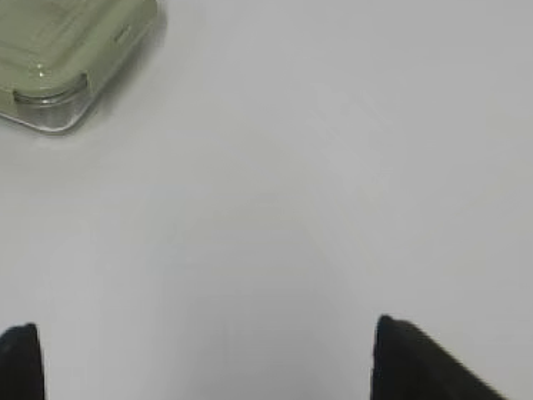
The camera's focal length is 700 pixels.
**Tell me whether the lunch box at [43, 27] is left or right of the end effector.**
left

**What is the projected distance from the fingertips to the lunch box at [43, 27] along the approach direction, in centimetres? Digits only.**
33.4

